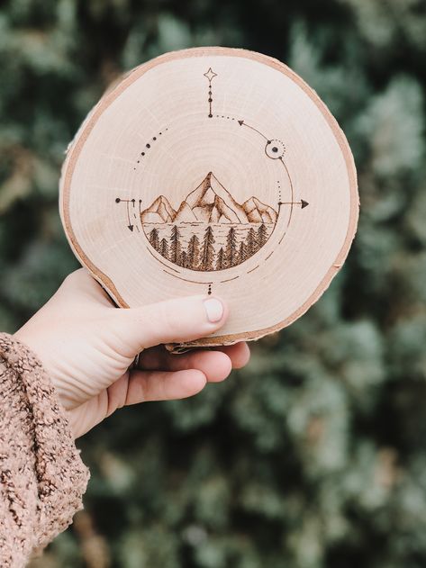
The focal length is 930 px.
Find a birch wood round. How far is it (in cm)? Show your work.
Pixel: (211, 190)
Edge pixels: (73, 141), (351, 238)
Apparent size = sqrt((351 - 73)**2 + (238 - 141)**2) = 294 px
Real size ~ 16.3 cm
Distance = focal length * real size / apparent size = 930 * 16.3 / 294 = 51.6 cm
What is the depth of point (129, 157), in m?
0.511
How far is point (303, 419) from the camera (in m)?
0.684
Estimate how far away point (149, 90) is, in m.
0.508
